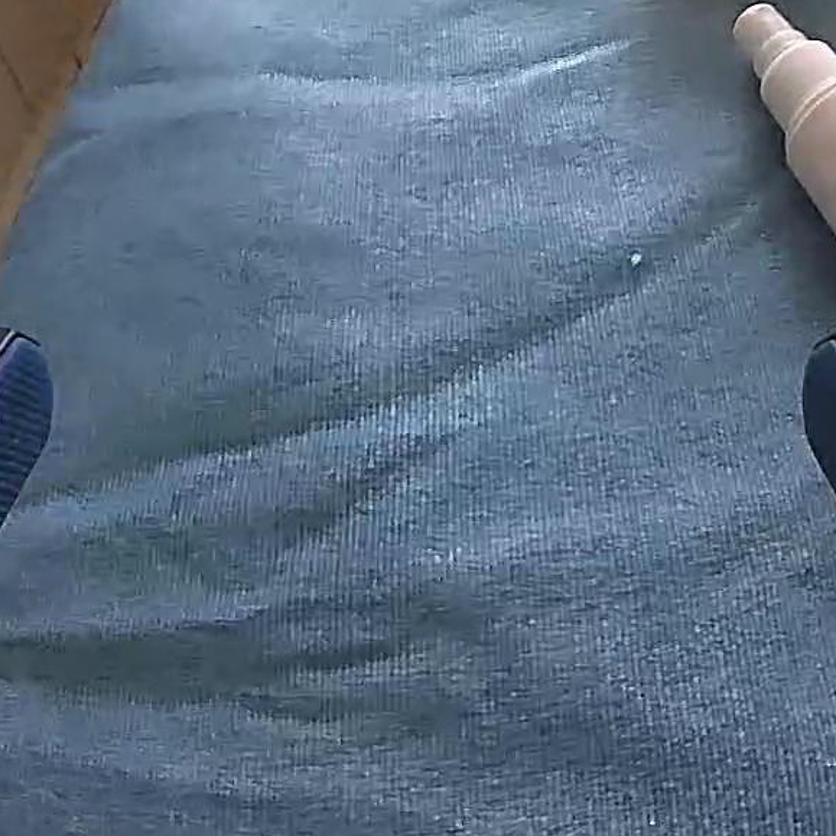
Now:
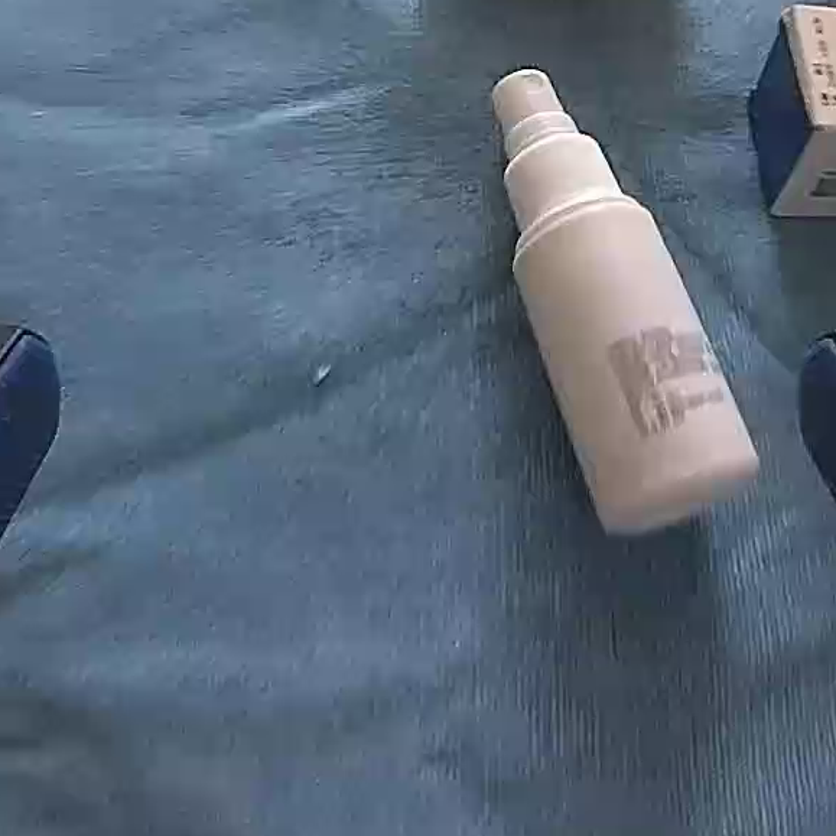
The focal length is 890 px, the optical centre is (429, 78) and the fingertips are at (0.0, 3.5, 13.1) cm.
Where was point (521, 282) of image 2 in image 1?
[794, 161]
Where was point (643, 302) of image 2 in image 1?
out of view
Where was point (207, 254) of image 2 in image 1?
[505, 181]
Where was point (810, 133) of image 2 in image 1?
out of view
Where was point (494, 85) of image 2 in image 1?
[734, 21]
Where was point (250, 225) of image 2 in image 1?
[539, 155]
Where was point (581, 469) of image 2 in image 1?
out of view
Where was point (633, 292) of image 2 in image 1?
out of view
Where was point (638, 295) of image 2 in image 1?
out of view
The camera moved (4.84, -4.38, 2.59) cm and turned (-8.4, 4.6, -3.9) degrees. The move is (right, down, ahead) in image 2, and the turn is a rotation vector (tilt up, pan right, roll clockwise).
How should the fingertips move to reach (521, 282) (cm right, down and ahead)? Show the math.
Same point in image 1: (794, 161)
Lens distortion: significant, but it mostly cancels in the depth
Without the rotation = (794, 161) rotated by (8.4, -4.6, 3.9) degrees = (710, 51)
Parallax in y = 51 - 282 = -231 px
Pixels from centre = 51 - 78 = -27 px
Depth = (focal length · move down - pixels from centre · move ahead) / parallax = (890 · (-4.38) - (-27) · 2.59) / (-231) = (-3898.2 - (-69.93)) / (-231) = -3828.27 / (-231) = 16.6 cm
Right of the camera = (x - centre x) · depth / focal length = (521 - 429) · 16.6 / 890 = 1.7 cm
Down from the camera = (y - centre y) · depth / focal length = (282 - 78) · 16.6 / 890 = 3.8 cm
From the fingertips = (right, down, depth) - fingertips = (1.7, 3.8, 16.6) - (0.0, 3.5, 13.1) = (1.7, 0.3, 3.5) cm
Would the fingertips close on that exact spot? no
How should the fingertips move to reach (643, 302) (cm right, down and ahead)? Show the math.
Same point in image 1: out of view, so can't triangulate
Depth by eye ≈ 14.8 cm
Right of the camera ≈ 3.7 cm
Down from the camera ≈ 3.9 cm
From the fingertips = (right, down, depth) - fingertips = (3.7, 3.9, 14.8) - (0.0, 3.5, 13.1) = (3.7, 0.4, 1.7) cm
Would the fingertips close on that exact spot? no
